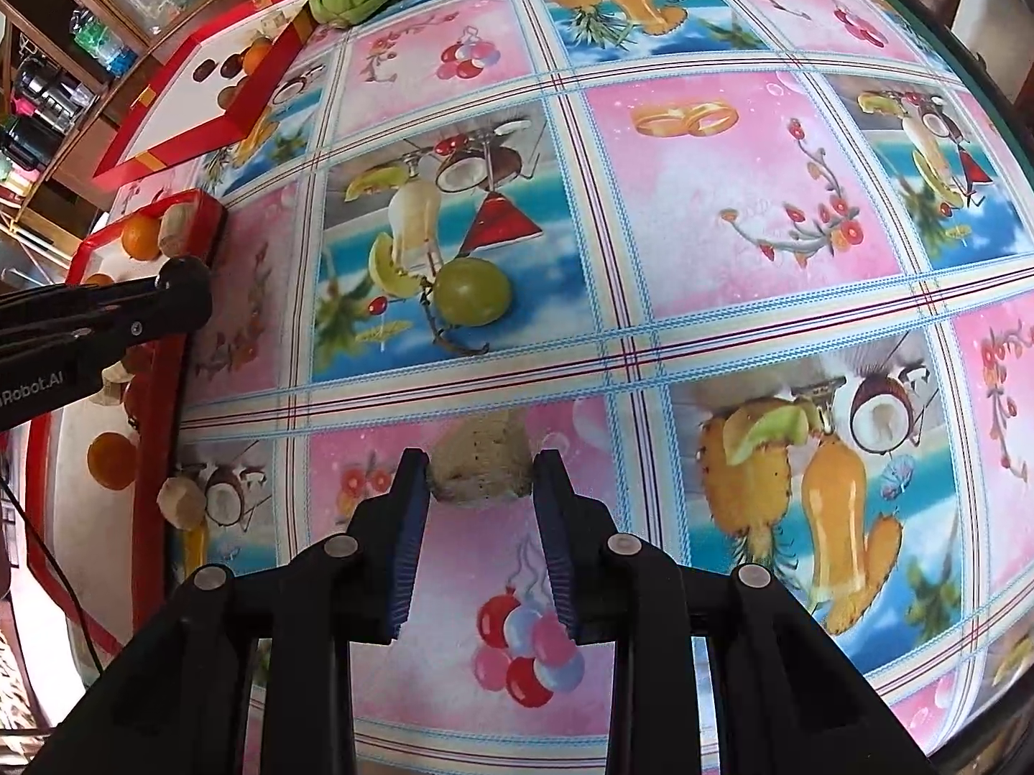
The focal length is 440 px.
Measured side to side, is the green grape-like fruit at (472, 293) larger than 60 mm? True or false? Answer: False
